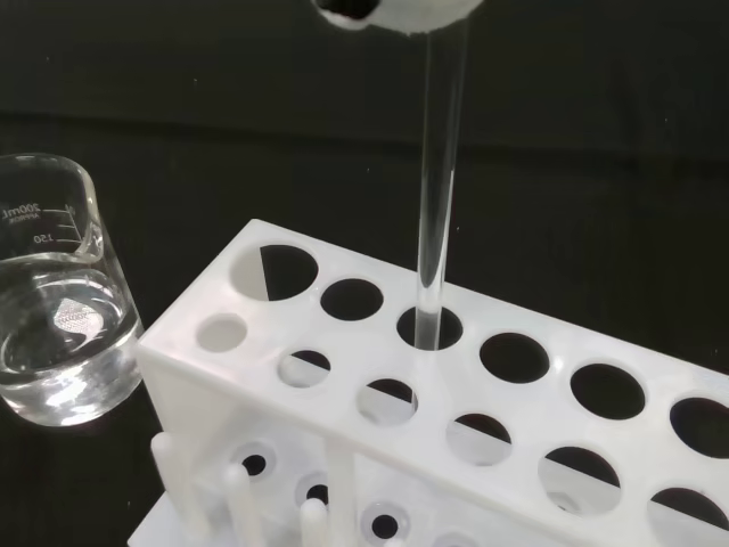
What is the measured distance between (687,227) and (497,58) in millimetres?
204

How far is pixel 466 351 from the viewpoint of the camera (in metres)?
0.218

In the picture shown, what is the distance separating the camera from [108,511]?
27.5cm

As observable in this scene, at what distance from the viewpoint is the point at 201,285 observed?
9.45 inches

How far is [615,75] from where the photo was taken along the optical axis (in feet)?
1.644

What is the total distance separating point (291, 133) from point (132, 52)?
166mm

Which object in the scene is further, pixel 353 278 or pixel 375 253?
pixel 375 253

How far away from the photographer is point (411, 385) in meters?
0.210

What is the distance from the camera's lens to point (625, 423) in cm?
19.9

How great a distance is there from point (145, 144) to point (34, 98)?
10.3 centimetres

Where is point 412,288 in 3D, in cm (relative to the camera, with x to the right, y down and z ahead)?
(1.5, 0.5, 23.8)

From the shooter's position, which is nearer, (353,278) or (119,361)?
(353,278)

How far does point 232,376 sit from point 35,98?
36.7 centimetres

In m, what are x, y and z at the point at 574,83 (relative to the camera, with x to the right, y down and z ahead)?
(0.146, -0.135, 0.494)

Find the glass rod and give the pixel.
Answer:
(439, 193)

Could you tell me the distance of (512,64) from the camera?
0.514 metres

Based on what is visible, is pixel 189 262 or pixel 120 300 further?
pixel 189 262

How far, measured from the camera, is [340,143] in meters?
0.448
